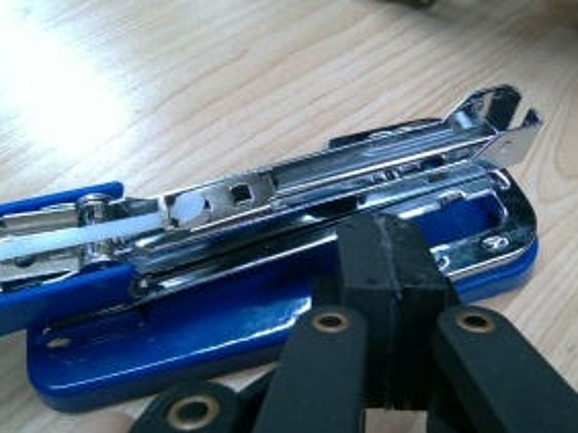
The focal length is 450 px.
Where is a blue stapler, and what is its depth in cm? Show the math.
Pixel: (152, 288)
Endpoints: (204, 184), (247, 366)
Apparent size = √((247 - 204)² + (366 - 184)²) = 187 px
Actual size ≈ 4.4 cm
Distance from the camera = focal length × actual size / apparent size = 450 × 4.4 / 187 = 10.6 cm
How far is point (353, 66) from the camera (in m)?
0.182
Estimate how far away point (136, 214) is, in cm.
9.7
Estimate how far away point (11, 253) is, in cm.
8.9
